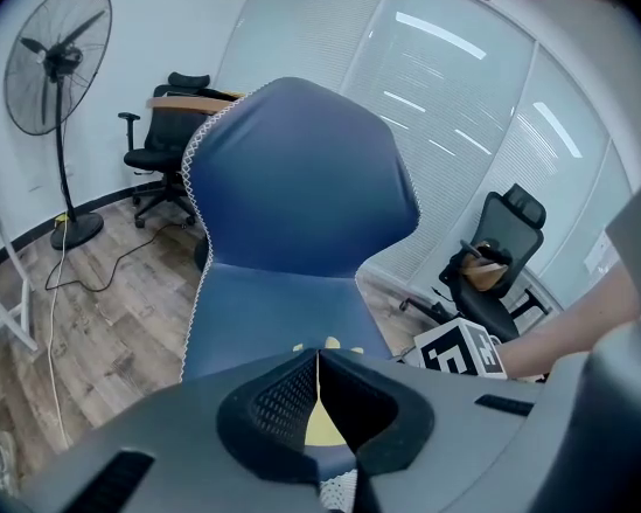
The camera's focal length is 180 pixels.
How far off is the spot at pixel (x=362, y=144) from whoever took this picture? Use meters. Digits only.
0.312
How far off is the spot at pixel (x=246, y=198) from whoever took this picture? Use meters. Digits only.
0.276
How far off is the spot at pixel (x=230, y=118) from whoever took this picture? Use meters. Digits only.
0.204
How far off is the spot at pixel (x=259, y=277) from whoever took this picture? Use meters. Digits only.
0.357
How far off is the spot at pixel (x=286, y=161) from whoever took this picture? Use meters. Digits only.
0.274
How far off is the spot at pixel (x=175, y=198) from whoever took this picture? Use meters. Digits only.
1.021
